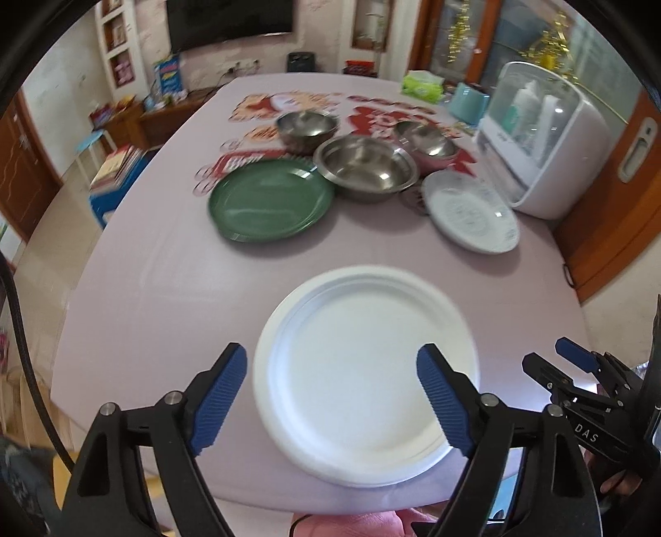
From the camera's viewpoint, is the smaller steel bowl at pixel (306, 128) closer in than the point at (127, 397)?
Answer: No
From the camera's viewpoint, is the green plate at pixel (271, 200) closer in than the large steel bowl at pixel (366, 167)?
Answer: Yes
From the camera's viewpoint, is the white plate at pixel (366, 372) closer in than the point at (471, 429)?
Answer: No
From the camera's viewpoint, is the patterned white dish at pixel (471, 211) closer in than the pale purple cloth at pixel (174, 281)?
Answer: No
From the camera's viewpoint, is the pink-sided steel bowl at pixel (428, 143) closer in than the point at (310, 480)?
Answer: No
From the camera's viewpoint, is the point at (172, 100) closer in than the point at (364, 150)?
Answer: No
